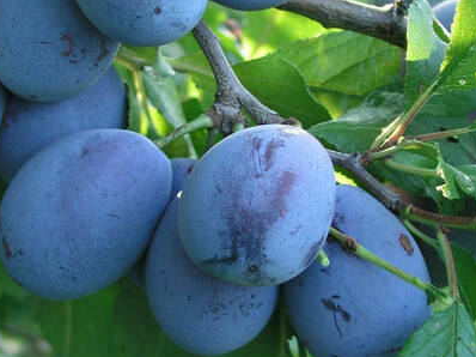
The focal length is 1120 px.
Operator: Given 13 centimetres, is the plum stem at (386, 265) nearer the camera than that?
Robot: No
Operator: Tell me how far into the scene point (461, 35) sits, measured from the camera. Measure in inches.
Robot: 10.9 inches
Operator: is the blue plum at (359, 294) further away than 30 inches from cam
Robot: No
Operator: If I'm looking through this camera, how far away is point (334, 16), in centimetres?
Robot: 31.7 centimetres
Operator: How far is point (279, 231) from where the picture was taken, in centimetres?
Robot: 24.1 centimetres
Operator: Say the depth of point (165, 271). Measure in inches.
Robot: 10.7 inches
